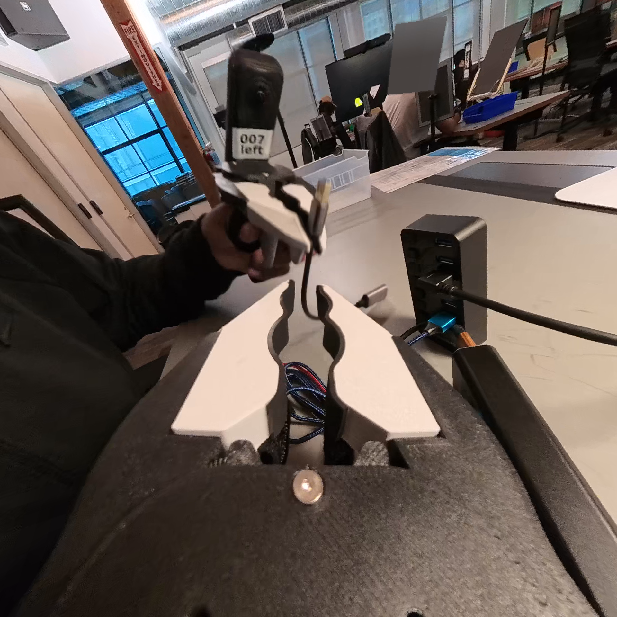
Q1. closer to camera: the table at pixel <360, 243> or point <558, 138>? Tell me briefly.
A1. That's the table at pixel <360, 243>.

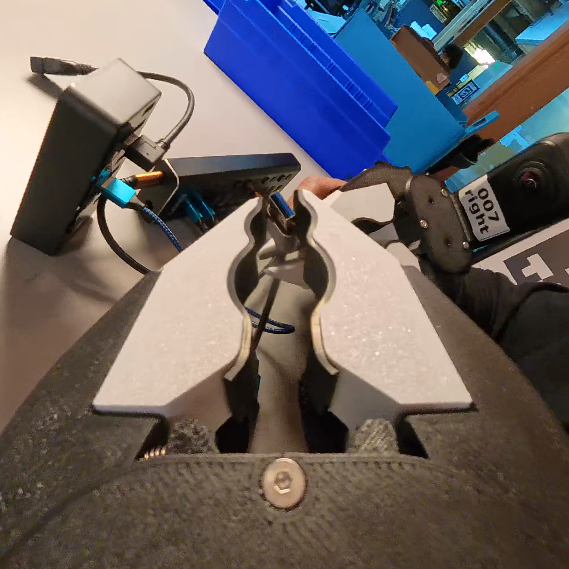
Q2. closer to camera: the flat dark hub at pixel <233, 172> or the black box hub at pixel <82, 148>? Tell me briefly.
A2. That's the black box hub.

